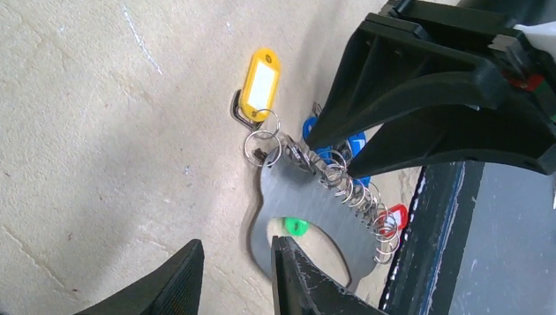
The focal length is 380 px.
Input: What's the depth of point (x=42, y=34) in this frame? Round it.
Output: 16 centimetres
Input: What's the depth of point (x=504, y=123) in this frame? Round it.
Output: 21 centimetres
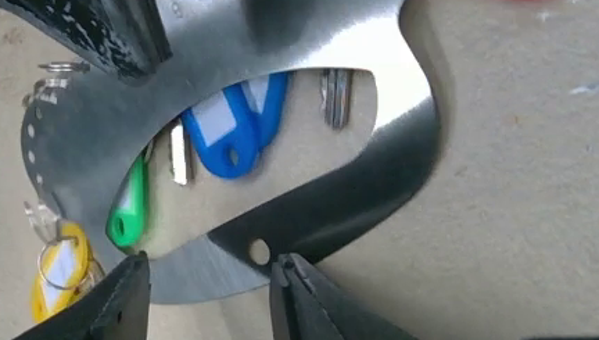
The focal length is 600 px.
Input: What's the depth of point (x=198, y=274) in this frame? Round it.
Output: 18 centimetres
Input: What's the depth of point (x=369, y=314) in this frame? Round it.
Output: 10 centimetres
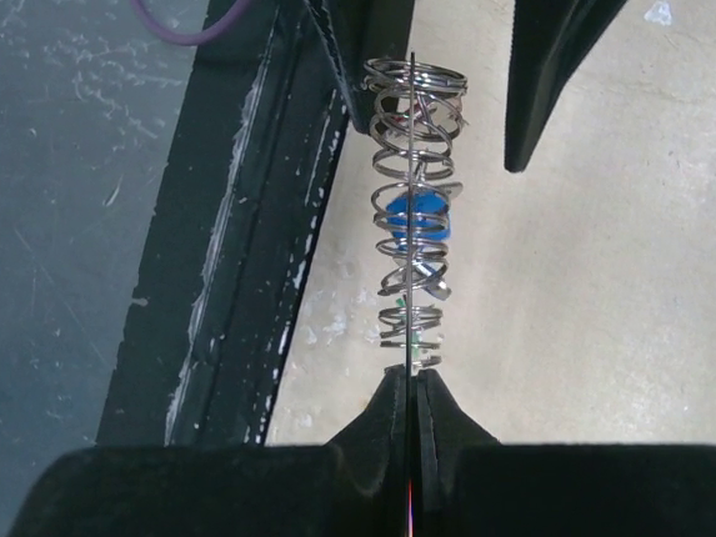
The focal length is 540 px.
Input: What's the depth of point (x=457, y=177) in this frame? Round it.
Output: 35 centimetres
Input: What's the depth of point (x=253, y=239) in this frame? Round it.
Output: 38 centimetres
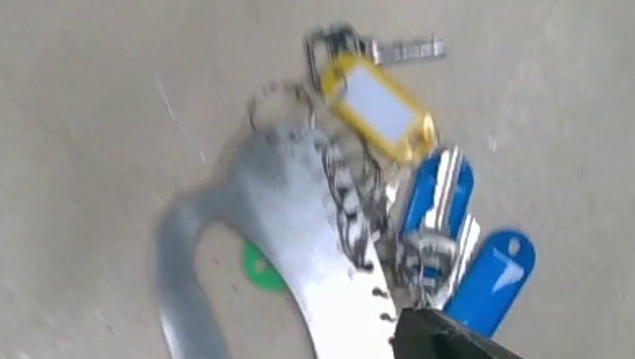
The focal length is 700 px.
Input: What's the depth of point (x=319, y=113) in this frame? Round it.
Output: 26 centimetres
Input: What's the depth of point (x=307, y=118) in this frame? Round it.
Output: 26 centimetres
